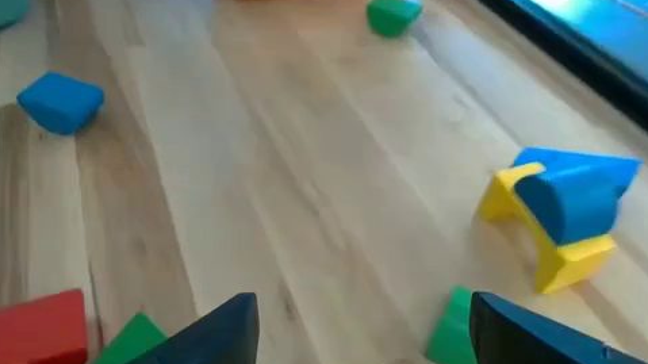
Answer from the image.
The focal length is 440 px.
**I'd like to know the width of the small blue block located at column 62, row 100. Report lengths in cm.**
4.0

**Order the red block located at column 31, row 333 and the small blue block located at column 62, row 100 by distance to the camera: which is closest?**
red block

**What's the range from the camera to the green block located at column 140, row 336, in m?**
0.170

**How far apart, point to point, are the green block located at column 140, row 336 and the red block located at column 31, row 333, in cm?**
4.5

